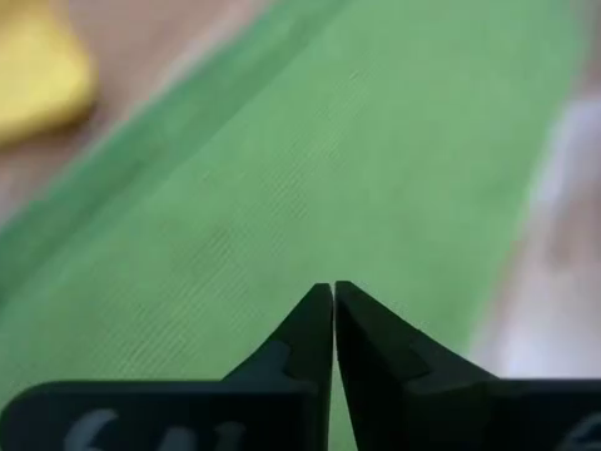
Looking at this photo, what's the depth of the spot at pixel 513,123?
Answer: around 25 centimeters
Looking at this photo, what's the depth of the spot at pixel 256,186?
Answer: around 16 centimeters
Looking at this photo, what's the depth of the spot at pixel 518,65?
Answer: around 27 centimeters
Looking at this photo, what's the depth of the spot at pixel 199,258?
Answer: around 14 centimeters
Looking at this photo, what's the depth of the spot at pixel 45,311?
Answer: around 11 centimeters
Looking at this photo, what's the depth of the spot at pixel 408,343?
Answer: around 7 centimeters
